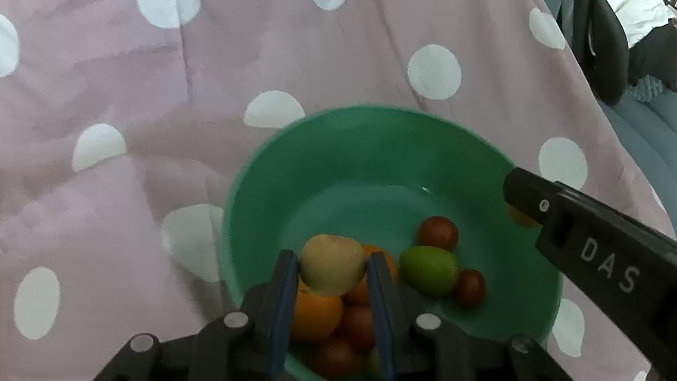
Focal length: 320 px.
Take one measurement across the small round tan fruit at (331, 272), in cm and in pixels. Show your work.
True size: about 2.4 cm
Endpoints: (330, 295), (333, 235)
Size in the image = sqrt((333 - 330)^2 + (295 - 235)^2) = 60 px
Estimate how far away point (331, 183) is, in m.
0.256
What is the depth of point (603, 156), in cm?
27.6
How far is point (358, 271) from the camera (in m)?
0.118
